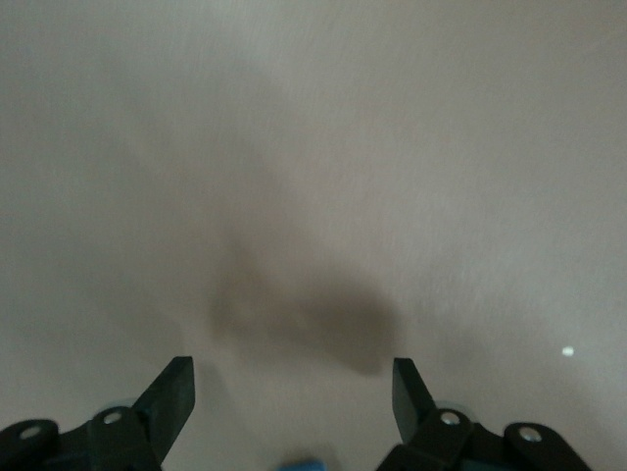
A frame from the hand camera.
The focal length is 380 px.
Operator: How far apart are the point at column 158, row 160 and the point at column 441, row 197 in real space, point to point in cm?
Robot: approximately 11 cm
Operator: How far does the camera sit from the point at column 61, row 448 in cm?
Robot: approximately 10 cm
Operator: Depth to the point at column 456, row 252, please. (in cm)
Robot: approximately 16 cm
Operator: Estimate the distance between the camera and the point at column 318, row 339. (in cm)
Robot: approximately 16 cm
